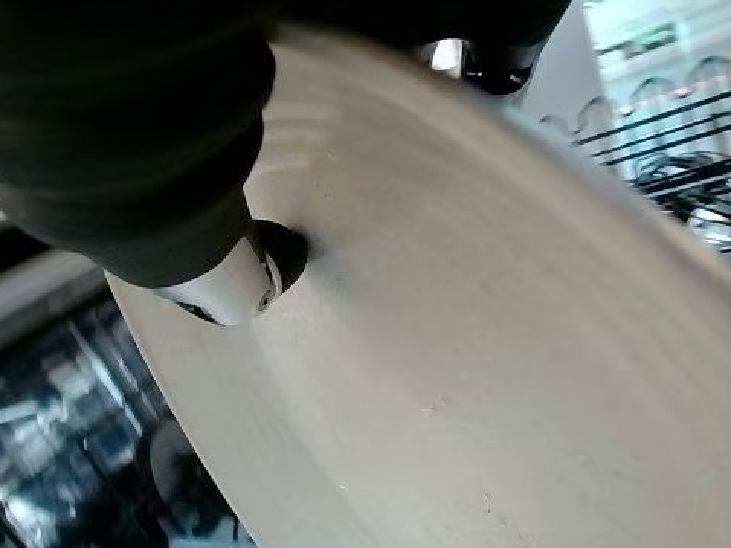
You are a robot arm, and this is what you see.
[request] What's the distance from my viewpoint to the spot at (x=449, y=327)?
A: 10 cm
B: 18 cm
[reply] A
[request] Compared with the spot at (x=454, y=37), is the spot at (x=338, y=240) closer to the camera?
A: No
B: Yes
[reply] A
[request] What's the depth of the spot at (x=507, y=461) in this frame?
A: 70 cm
B: 38 cm
C: 12 cm
D: 21 cm
[reply] C
[request] Work out which of the spot at (x=258, y=274) and the spot at (x=272, y=48) is closer to the camera.
A: the spot at (x=272, y=48)
B: the spot at (x=258, y=274)
[reply] A
[request] Range to the spot at (x=305, y=379)?
A: 15 cm
B: 33 cm
C: 71 cm
[reply] A
[request] Say how far the spot at (x=338, y=240) is from the spot at (x=454, y=37).
A: 4 cm
B: 3 cm
C: 2 cm
[reply] A
[request] How far off is the spot at (x=507, y=461) from the spot at (x=449, y=327)?
A: 2 cm
B: 4 cm
C: 18 cm
D: 8 cm
[reply] B
